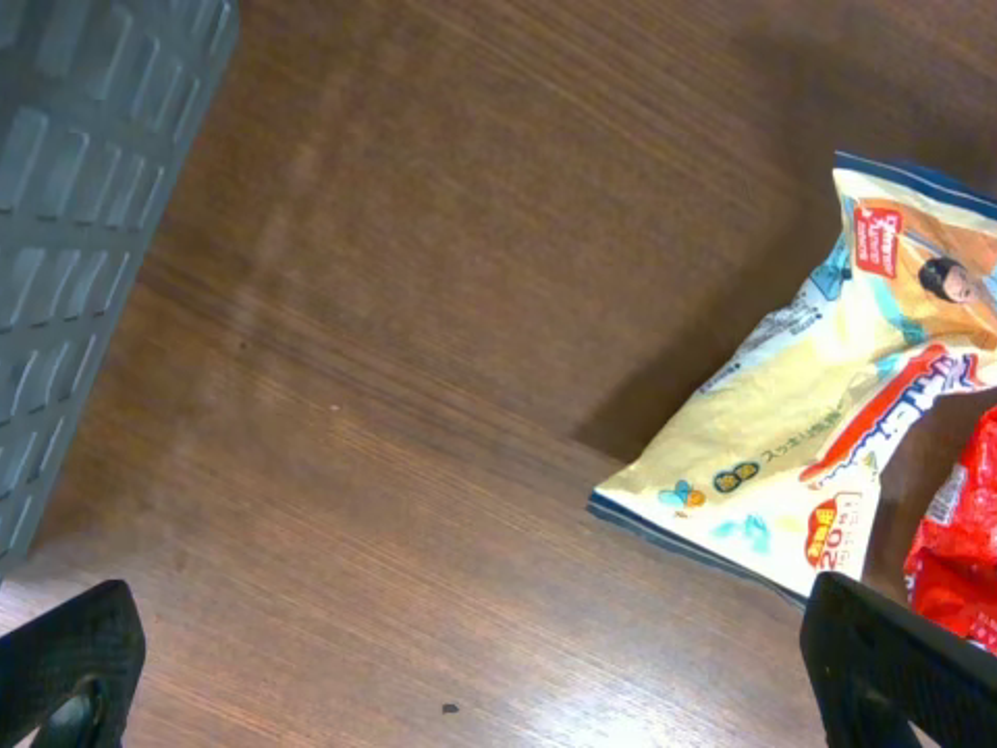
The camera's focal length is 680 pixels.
Input: Determine how far the end effector tips are from the grey basket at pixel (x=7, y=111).
(1) 15.8 cm
(2) 33.2 cm
(3) 69.6 cm
Output: 1
Input: What's the remaining forward stroke to the yellow snack bag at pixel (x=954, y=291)?
(1) 15.5 cm
(2) 25.5 cm
(3) 41.9 cm
Output: 1
Input: The yellow snack bag, left or right of the fingertips, and how much?
(1) right: 17.0 cm
(2) left: 17.0 cm
Output: 1
